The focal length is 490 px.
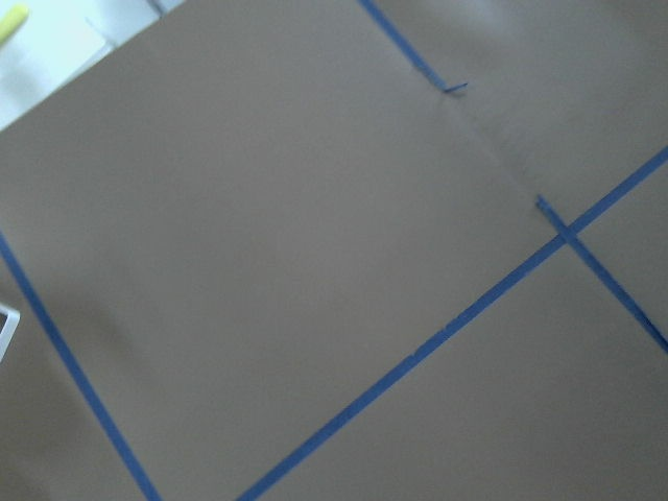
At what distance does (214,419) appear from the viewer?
39.7 cm

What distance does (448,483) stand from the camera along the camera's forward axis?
0.380 meters

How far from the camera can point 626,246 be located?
1.349 feet

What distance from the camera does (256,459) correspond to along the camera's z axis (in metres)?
0.389

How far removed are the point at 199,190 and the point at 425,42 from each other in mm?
250

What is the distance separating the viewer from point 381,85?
1.468ft

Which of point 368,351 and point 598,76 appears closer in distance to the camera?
point 368,351

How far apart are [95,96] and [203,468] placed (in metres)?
0.349

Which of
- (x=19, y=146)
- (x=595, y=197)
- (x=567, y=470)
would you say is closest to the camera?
(x=567, y=470)

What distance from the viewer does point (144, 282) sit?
0.421 metres

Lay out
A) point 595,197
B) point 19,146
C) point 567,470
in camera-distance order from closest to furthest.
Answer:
point 567,470
point 595,197
point 19,146

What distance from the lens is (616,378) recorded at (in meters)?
0.390

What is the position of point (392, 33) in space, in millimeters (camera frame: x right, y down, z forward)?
(55, -207, 457)

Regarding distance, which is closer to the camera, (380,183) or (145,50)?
(380,183)

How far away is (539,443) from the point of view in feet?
1.257

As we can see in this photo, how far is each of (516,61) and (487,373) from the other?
283 mm

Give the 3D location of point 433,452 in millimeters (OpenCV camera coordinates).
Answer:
(79, 158, 385)

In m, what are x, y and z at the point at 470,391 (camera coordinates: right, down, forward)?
(0.110, 0.112, 0.393)

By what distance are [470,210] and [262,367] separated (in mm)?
222

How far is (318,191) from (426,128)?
0.113 meters

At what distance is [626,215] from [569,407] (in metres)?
0.171

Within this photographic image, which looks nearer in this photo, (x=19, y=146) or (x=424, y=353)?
(x=424, y=353)

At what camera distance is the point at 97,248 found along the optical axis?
42.9 cm
